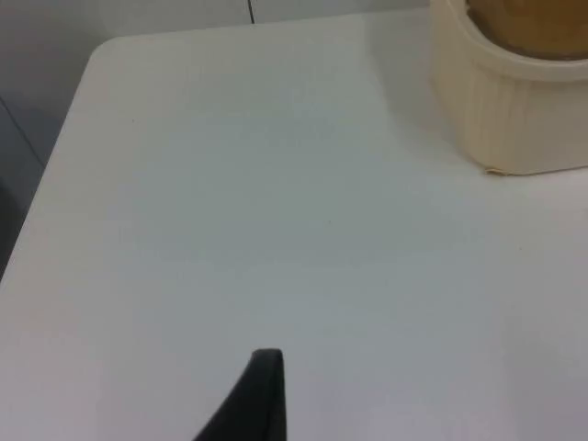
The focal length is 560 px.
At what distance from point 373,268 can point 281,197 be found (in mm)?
122

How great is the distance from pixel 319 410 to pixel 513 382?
0.137 metres

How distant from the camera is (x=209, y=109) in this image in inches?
25.40

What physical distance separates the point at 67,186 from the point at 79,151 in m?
0.055

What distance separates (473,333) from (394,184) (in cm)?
17.0

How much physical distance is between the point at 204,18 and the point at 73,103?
21.1 cm

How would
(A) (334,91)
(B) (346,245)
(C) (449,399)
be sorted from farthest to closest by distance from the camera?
1. (A) (334,91)
2. (B) (346,245)
3. (C) (449,399)

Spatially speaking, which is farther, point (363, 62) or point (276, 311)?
point (363, 62)

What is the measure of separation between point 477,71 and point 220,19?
416 millimetres

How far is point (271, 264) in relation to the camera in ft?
1.606

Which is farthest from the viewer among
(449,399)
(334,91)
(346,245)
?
(334,91)

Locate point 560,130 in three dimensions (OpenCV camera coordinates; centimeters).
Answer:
(22.4, -8.6, 48.5)

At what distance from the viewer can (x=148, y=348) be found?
0.447 m

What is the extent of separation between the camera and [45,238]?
535 millimetres

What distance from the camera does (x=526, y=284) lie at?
0.452 meters

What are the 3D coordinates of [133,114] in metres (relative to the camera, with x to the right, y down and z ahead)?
(-0.189, -0.134, 0.654)

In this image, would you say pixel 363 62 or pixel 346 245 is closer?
pixel 346 245

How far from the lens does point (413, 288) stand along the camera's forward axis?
45.9cm

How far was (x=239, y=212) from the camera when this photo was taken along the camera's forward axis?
53.4cm

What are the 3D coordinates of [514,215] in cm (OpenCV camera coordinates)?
(19.1, -1.3, 50.0)

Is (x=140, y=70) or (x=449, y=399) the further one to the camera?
(x=140, y=70)

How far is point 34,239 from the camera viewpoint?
0.535 m

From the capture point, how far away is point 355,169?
55.7 cm
